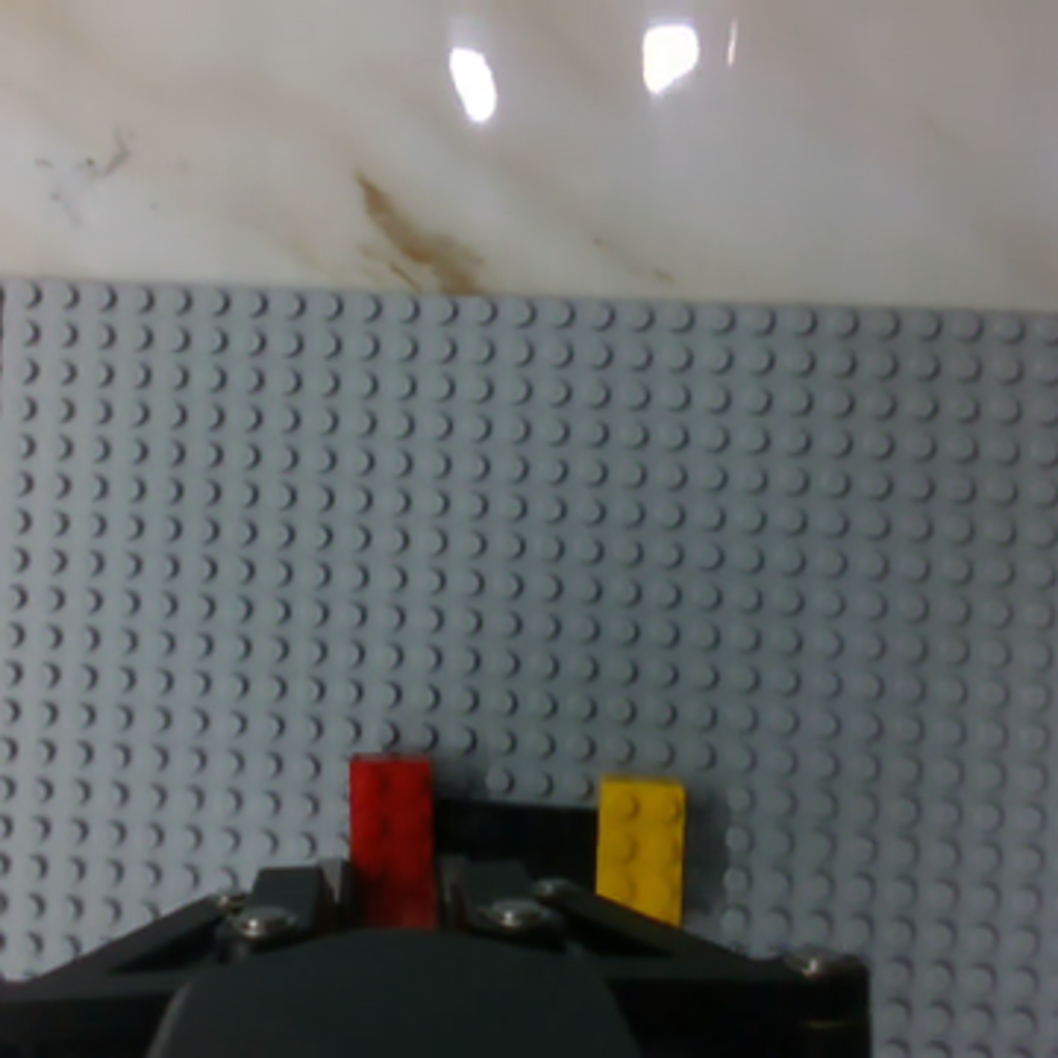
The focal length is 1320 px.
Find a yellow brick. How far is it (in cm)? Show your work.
Location: (645, 803)
Edge pixels: (598, 850), (683, 850)
Size in pixels = 683 − 598 = 85 px
Actual size ≈ 1.6 cm
Depth = focal length × actual size ÷ size in pixels = 1320 × 1.6 ÷ 85 = 24.8 cm
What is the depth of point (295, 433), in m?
0.276
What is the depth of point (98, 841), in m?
0.277
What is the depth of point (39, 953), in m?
0.277
